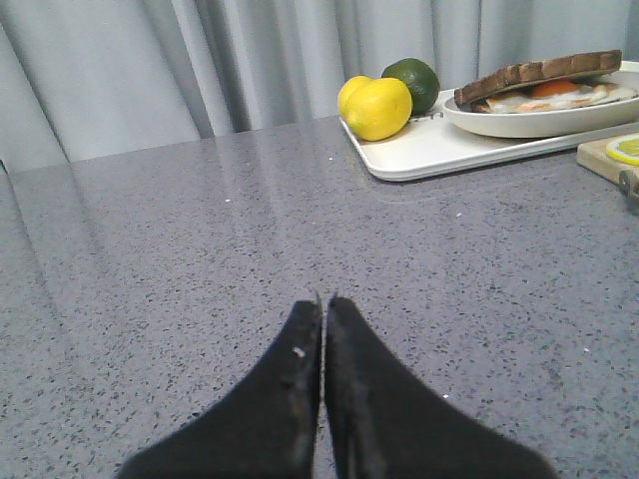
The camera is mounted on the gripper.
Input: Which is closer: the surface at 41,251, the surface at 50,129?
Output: The surface at 41,251
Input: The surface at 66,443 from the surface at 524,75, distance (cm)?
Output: 43.3 cm
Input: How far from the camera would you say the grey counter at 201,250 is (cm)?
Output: 36.4 cm
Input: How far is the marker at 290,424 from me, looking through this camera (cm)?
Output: Marker not found
